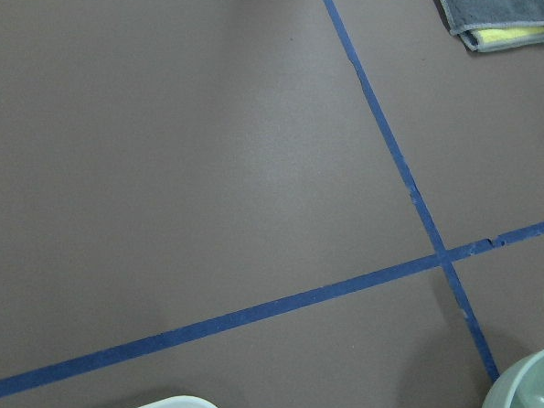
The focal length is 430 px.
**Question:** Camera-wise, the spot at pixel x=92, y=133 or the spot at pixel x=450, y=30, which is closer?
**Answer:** the spot at pixel x=92, y=133

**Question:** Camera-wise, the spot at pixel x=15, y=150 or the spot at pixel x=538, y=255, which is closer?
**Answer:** the spot at pixel x=15, y=150

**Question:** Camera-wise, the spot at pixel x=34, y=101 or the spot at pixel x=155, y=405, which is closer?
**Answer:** the spot at pixel x=155, y=405

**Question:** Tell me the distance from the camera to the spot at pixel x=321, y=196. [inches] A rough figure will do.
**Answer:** 13 inches

